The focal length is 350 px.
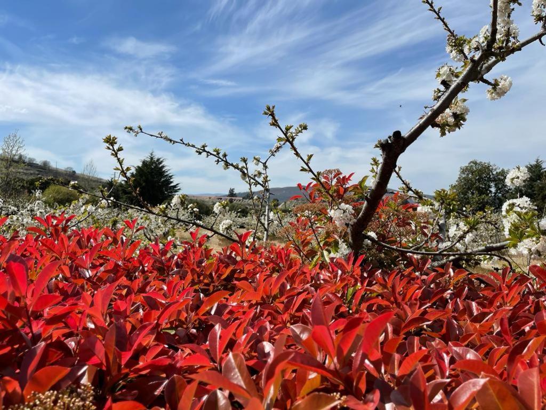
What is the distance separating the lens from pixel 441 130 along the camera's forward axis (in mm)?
2600

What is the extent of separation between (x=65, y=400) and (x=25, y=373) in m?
0.13

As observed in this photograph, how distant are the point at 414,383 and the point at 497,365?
0.34m

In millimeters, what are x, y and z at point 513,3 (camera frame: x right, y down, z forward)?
(1769, -1483, 2543)

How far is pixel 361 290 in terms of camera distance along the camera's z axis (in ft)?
5.06

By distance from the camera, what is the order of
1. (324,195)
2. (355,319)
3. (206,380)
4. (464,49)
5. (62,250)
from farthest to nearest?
1. (324,195)
2. (464,49)
3. (62,250)
4. (355,319)
5. (206,380)

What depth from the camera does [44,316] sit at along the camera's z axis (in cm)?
114

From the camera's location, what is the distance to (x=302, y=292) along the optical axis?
1646 mm

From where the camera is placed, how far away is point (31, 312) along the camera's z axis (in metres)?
0.99

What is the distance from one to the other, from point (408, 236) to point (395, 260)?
0.50 meters

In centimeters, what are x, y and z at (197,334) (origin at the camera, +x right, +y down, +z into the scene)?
(-28, 47, 126)

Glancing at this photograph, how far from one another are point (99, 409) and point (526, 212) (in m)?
2.60

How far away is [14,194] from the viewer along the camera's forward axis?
20.0 m

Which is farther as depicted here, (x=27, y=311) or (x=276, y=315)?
(x=276, y=315)

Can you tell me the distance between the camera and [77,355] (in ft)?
3.13

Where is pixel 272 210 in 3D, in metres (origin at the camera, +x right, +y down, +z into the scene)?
(-0.01, 0.09, 5.52)

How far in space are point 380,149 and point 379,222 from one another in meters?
1.08

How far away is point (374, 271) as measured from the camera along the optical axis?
7.73 feet

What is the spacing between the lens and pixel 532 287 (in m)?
1.95

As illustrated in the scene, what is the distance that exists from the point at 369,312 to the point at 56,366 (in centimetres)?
128

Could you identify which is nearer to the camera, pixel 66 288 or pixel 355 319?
pixel 355 319

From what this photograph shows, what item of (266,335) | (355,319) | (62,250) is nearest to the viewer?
(355,319)

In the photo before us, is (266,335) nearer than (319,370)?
No
